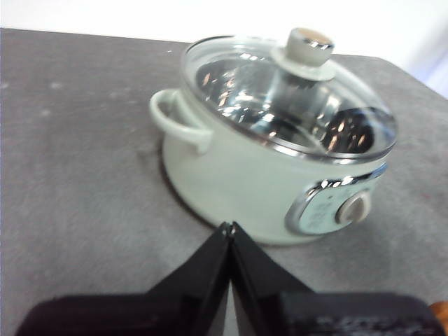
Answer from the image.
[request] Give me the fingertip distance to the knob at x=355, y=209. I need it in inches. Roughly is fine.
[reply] 8 inches
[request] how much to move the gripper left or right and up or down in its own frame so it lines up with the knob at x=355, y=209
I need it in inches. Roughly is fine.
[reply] right 5 inches, down 3 inches
